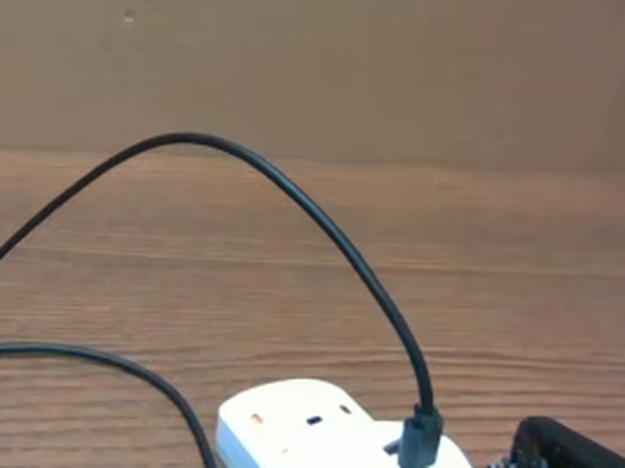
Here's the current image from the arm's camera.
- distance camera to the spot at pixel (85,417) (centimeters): 34.8
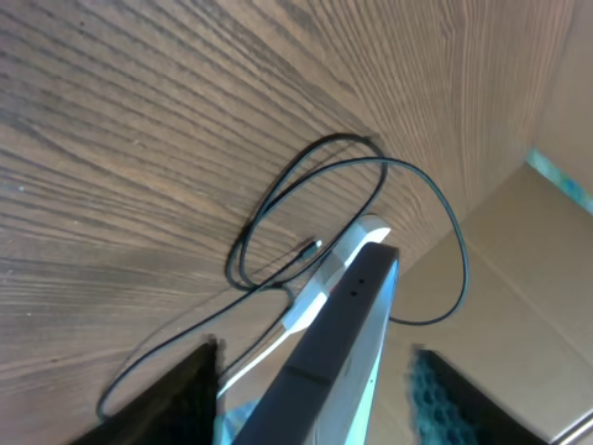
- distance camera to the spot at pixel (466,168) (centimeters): 59.3
